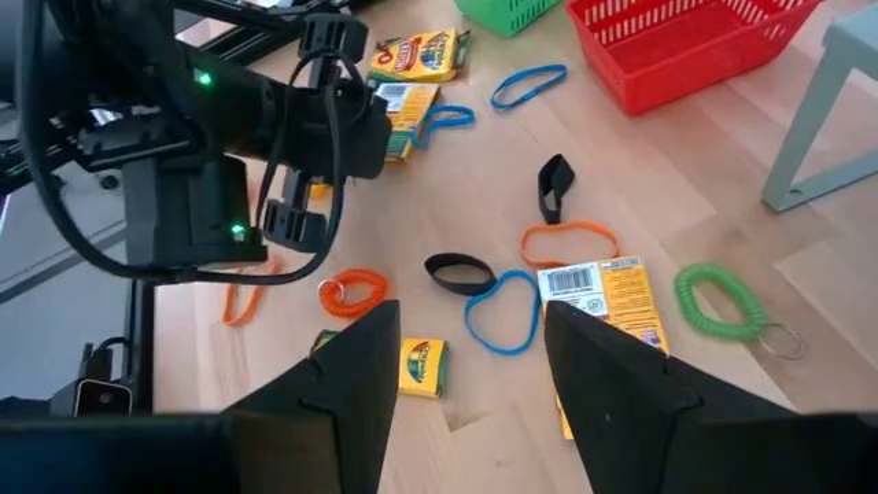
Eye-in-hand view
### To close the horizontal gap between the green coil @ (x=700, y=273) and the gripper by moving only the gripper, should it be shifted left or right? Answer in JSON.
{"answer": "right"}

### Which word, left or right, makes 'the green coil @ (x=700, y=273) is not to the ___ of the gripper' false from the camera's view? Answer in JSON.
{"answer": "right"}

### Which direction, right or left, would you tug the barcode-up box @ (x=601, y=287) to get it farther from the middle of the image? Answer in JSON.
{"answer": "right"}

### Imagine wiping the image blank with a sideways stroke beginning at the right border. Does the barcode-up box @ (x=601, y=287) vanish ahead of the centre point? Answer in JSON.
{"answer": "yes"}

